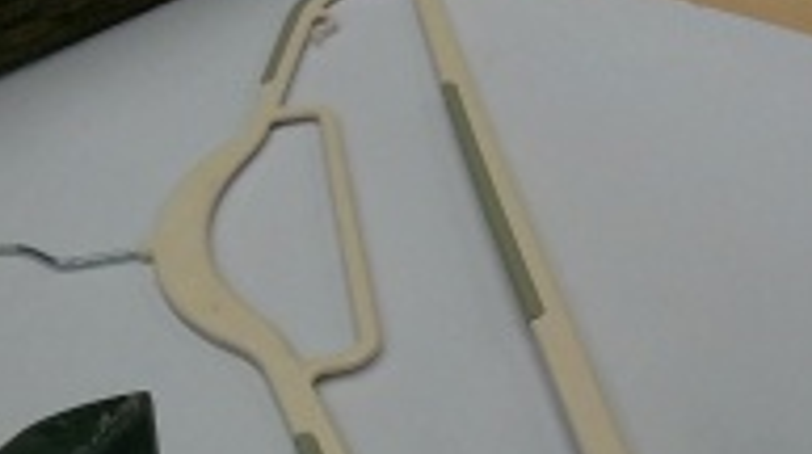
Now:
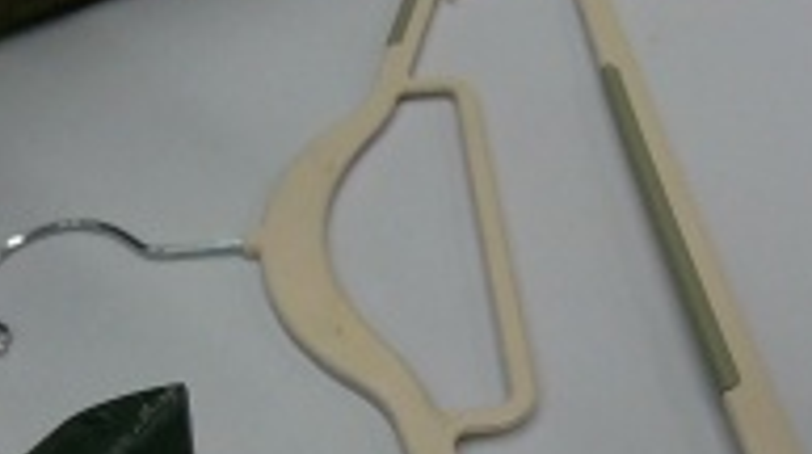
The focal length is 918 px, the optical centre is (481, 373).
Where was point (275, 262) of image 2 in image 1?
[166, 262]
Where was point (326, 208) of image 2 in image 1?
[208, 216]
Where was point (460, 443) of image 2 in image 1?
[317, 381]
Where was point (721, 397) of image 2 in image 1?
[529, 325]
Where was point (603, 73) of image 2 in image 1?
[444, 90]
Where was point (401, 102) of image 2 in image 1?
[274, 128]
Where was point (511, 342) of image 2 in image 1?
[360, 303]
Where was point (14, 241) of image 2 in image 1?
out of view
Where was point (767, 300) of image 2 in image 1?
[574, 252]
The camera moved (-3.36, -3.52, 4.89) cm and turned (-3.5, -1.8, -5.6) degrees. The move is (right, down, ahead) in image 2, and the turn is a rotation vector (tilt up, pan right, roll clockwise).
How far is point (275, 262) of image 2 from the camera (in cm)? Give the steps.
In image 1: (166, 262)
Lens distortion: small
With the camera's turn undone = (166, 262) rotated by (3.5, 1.8, 5.6) degrees = (210, 177)
Disparity in y = 177 − 262 = -85 px
Pixels from centre = 177 − 373 = -196 px
Depth = (focal length × move down − pixels from centre × move ahead) / disparity = (918 × (-3.52) − (-196) × 4.89) / (-85) = (-3231.36 − (-958.44)) / (-85) = -2272.92 / (-85) = 26.7 cm
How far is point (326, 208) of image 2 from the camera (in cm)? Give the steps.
In image 1: (208, 216)
Lens distortion: small
With the camera's turn undone = (208, 216) rotated by (3.5, 1.8, 5.6) degrees = (255, 135)
Disparity in y = 135 − 208 = -73 px
Pixels from centre = 135 − 373 = -238 px
Depth = (focal length × move down − pixels from centre × move ahead) / disparity = (918 × (-3.52) − (-238) × 4.89) / (-73) = (-3231.36 − (-1163.82)) / (-73) = -2067.54 / (-73) = 28.3 cm
